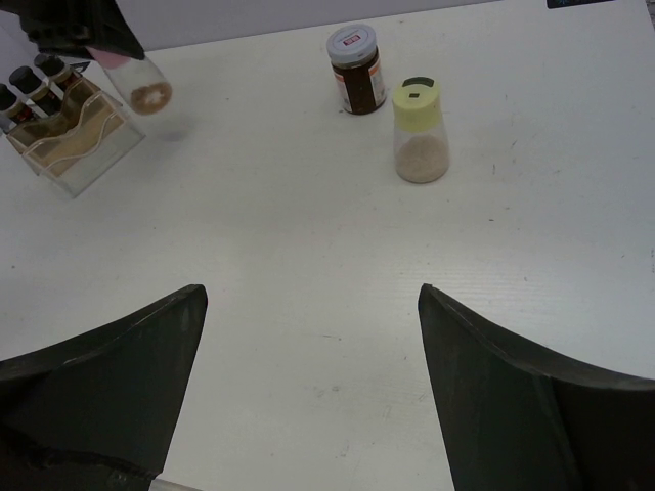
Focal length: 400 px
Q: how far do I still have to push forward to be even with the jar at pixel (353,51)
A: 402 mm
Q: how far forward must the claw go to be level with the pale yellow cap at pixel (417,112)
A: 267 mm
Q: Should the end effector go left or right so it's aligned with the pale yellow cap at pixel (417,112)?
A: Right
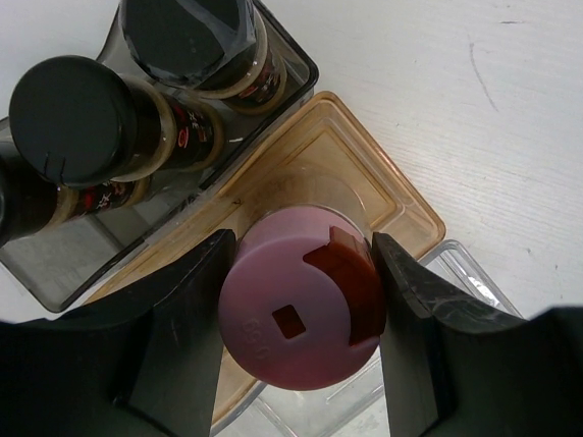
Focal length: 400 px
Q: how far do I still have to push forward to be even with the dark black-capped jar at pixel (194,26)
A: 31 mm
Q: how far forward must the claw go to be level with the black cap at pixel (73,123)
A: 12 mm
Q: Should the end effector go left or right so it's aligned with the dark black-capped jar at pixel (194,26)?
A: Left
